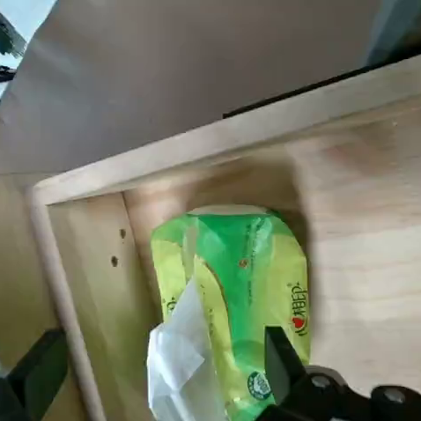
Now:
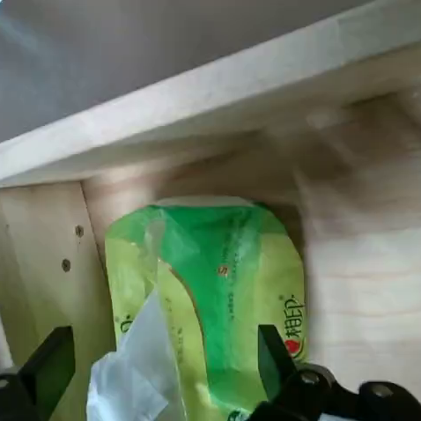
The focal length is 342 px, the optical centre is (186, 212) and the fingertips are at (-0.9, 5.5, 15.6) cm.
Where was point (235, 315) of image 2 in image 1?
[253, 298]
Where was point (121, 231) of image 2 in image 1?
[164, 234]
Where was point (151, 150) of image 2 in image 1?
[184, 170]
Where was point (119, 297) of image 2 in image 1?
[165, 284]
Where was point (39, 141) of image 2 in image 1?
[106, 168]
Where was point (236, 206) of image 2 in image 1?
[253, 214]
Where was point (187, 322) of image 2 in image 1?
[216, 304]
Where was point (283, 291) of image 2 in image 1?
[290, 279]
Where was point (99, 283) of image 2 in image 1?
[139, 275]
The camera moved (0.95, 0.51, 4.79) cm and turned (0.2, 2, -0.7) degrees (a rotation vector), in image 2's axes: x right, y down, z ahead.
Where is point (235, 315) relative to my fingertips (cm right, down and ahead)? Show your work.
Same point in image 1: (253, 298)
Lens distortion: small
Without the rotation = (253, 298) rotated by (-0.2, -2, 0.7) degrees = (240, 299)
Disparity in y = 299 - 315 = -16 px
Pixels from centre = 299 - 212 = 87 px
Depth = (focal length * move down - pixels from centre * move ahead) / disparity = (342 * 0.51 - 87 * 4.79) / (-16) = (174.42 - 416.73) / (-16) = -242.31 / (-16) = 15.1 cm
Right of the camera = (x - centre x) * depth / focal length = (235 - 186) * 15.1 / 342 = 2.2 cm
Down from the camera = (y - centre y) * depth / focal length = (315 - 212) * 15.1 / 342 = 4.5 cm
Offset = (right, down, depth) - fingertips = (2.2, 4.5, 15.1) - (-0.9, 5.5, 15.6) = (3.1, -1.0, -0.5) cm
Between the fingers? maybe
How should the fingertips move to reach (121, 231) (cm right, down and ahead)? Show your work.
Same point in image 1: (164, 234)
Lens distortion: small
Without the rotation = (164, 234) rotated by (-0.2, -2, 0.7) degrees = (152, 235)
Disparity in x = 152 - 121 = 31 px
Pixels from centre = 152 - 186 = -34 px
Depth = (focal length * move right - pixels from centre * move ahead) / disparity = (342 * 0.95 - (-34) * 4.79) / 31 = (324.9 - (-162.86)) / 31 = 487.76 / 31 = 15.7 cm
Right of the camera = (x - centre x) * depth / focal length = (121 - 186) * 15.7 / 342 = -3.0 cm
Down from the camera = (y - centre y) * depth / focal length = (231 - 212) * 15.7 / 342 = 0.9 cm
Offset = (right, down, depth) - fingertips = (-3.0, 0.9, 15.7) - (-0.9, 5.5, 15.6) = (-2.1, -4.6, 0.1) cm
Between the fingers? no
